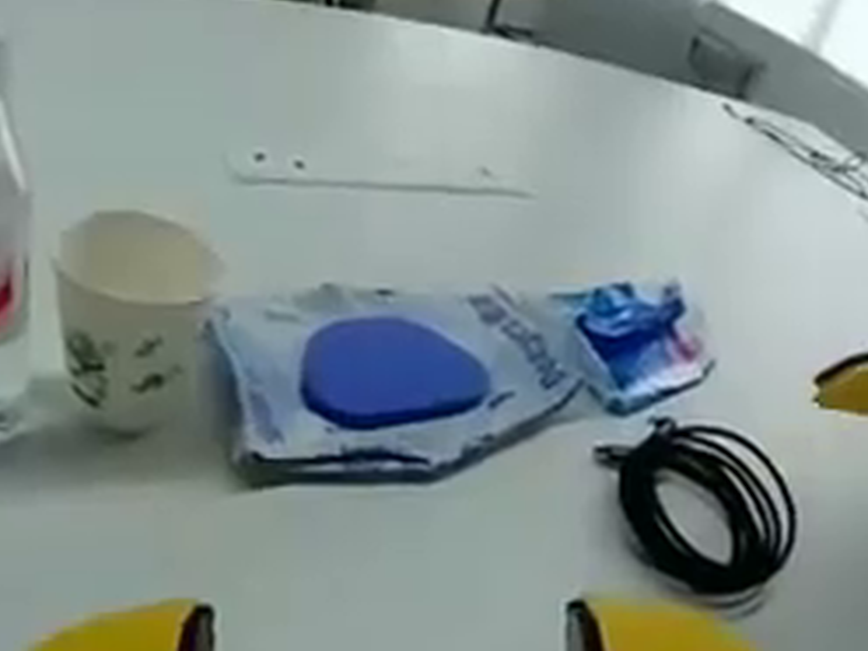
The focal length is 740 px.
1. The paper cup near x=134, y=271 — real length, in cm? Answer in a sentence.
The object referred to as the paper cup near x=134, y=271 is roughly 9.7 centimeters long.
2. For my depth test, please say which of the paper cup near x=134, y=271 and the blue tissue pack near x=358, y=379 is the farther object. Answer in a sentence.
Between the paper cup near x=134, y=271 and the blue tissue pack near x=358, y=379, the greater distance from the camera belongs to the blue tissue pack.
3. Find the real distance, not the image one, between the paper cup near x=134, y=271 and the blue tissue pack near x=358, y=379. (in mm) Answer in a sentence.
As the crow flies, the paper cup near x=134, y=271 to the blue tissue pack near x=358, y=379 is 131 millimeters.
